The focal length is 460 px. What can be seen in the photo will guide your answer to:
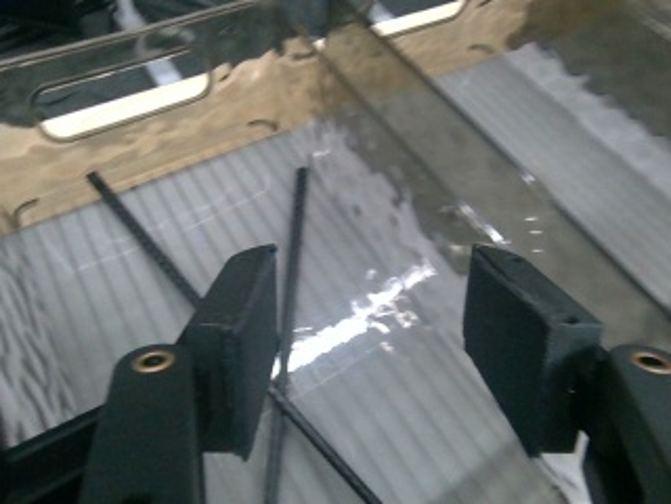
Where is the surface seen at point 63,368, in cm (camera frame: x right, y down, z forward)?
(-11.4, 4.9, 18.9)

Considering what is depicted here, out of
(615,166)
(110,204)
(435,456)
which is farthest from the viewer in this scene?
(615,166)

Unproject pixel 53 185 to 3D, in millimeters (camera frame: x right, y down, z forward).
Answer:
(-144, -34, 230)

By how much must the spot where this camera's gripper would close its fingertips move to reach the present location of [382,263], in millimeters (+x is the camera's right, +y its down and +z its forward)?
(15, -2, 117)

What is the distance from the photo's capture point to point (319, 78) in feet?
0.693

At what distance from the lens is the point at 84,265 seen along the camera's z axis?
0.216m

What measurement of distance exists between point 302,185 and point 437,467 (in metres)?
0.153

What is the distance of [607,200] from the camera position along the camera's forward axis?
0.895 ft

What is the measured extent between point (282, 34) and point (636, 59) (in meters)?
0.207

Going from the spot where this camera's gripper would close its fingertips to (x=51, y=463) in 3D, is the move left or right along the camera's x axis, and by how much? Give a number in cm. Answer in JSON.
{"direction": "left", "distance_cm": 4.7}

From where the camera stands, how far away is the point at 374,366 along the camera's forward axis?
0.204 metres

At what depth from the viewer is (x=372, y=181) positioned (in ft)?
0.686

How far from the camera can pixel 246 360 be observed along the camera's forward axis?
2.98 inches

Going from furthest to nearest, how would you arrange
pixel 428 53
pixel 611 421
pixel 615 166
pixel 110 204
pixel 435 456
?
pixel 428 53 → pixel 615 166 → pixel 110 204 → pixel 435 456 → pixel 611 421

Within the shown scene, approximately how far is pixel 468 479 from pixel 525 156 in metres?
0.194

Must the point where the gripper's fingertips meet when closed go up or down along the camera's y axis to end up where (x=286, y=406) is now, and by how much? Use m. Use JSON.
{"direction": "down", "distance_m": 0.057}

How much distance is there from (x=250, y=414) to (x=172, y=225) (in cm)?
17.2

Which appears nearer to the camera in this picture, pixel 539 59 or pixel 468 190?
pixel 468 190

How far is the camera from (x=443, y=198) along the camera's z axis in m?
0.170

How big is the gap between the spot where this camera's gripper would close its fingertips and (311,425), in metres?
0.100

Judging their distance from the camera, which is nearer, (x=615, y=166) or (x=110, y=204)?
(x=110, y=204)

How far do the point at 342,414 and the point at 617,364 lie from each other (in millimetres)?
141

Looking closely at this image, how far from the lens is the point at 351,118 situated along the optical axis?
7.92 inches

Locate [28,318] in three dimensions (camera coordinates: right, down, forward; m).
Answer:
(-0.120, 0.026, 0.176)

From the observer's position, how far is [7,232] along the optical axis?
8.21 inches

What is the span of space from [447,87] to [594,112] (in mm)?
96
